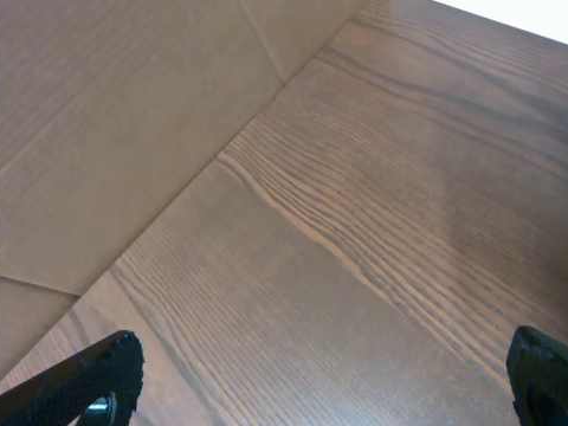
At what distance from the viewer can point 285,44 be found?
1.579 feet

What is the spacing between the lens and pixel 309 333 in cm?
37.1

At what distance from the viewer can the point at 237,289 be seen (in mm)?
418

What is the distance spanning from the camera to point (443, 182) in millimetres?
386

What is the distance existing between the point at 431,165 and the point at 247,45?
0.815 feet

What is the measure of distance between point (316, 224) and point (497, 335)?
0.20m

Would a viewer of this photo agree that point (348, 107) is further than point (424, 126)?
Yes

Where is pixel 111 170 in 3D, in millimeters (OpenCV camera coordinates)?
(-183, -45, 426)

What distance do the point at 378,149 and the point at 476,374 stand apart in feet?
0.81

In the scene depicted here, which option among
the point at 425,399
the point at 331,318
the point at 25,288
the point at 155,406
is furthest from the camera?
the point at 25,288

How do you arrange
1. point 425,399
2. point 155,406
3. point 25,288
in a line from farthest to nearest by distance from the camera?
point 25,288 → point 155,406 → point 425,399

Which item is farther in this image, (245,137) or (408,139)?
(245,137)

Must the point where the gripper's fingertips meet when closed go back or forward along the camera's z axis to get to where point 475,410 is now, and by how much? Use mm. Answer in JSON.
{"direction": "forward", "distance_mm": 203}

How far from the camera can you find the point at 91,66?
1.168ft

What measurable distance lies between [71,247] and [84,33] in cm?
23.1

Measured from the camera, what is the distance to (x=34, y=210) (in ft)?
1.30

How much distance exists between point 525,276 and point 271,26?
382mm

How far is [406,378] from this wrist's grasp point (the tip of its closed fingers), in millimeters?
274

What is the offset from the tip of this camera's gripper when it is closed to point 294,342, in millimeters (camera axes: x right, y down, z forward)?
(3, 92, 278)

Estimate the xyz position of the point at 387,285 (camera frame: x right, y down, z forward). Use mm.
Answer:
(100, 70, 363)

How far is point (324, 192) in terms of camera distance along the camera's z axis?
1.411 feet

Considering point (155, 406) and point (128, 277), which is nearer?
point (155, 406)

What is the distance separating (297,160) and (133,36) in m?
0.21

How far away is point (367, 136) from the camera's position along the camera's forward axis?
441 millimetres

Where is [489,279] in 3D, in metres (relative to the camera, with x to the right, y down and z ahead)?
(0.186, 0.061, 0.333)

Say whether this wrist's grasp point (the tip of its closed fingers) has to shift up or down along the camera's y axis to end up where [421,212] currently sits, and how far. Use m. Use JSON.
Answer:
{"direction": "up", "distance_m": 0.034}

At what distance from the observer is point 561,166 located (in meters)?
0.35
